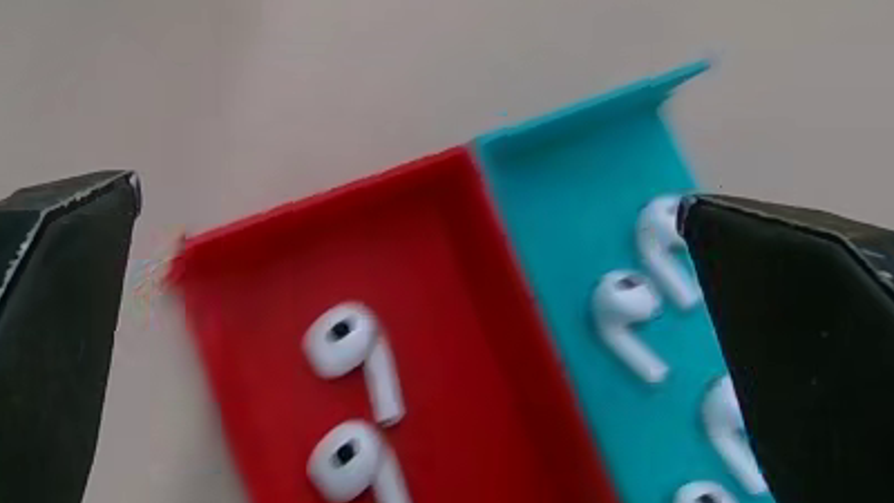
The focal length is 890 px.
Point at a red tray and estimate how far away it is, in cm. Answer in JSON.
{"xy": [490, 441], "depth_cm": 20.0}
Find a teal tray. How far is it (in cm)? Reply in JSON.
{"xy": [575, 173], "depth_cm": 22.3}
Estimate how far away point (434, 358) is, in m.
0.203
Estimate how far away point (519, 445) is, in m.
0.201
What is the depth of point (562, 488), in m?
0.197
